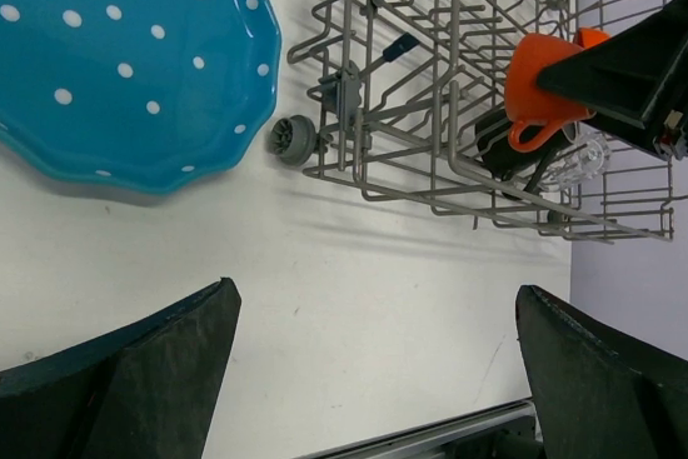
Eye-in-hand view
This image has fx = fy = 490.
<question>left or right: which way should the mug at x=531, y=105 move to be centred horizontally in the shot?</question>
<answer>left</answer>
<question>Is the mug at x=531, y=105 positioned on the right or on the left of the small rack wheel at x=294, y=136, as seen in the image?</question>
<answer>right</answer>
